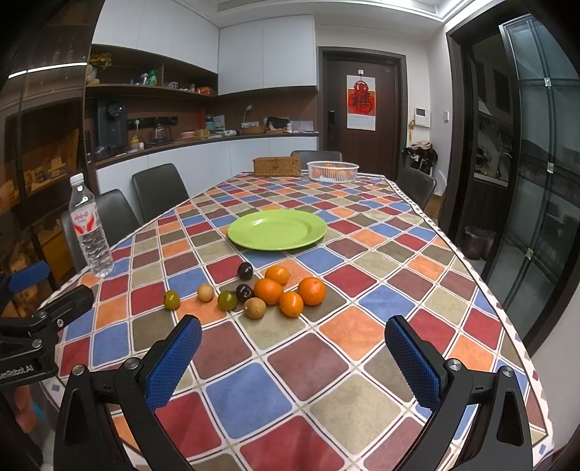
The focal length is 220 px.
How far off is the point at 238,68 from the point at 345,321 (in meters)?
2.459

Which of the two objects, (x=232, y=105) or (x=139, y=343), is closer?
(x=139, y=343)

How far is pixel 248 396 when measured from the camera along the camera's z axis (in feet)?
0.603

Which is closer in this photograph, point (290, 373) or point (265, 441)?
point (265, 441)

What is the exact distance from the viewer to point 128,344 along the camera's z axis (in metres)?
0.220

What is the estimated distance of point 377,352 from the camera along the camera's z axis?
22.7cm

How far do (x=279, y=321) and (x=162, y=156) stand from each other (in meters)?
1.416

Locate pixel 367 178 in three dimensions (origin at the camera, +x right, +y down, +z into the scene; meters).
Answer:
(0.404, -0.389, 1.137)

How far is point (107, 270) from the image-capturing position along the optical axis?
35.8 cm

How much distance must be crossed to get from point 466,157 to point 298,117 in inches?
68.55

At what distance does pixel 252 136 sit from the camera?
80.46 inches

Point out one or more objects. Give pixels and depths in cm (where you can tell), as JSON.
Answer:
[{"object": "white basket", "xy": [333, 170], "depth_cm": 95.7}, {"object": "empty green plate", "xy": [276, 229], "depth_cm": 52.3}, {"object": "woven box", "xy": [276, 166], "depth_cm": 113.2}, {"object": "water bottle", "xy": [90, 225]}]

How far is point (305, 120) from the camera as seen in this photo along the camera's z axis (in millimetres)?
2106

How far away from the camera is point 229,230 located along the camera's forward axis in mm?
483

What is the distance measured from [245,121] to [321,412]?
8.679 feet

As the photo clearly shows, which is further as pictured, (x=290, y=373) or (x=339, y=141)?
(x=339, y=141)

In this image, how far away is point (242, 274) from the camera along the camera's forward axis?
0.349 m

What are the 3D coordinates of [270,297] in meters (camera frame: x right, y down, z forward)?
(-0.030, 0.063, 0.287)
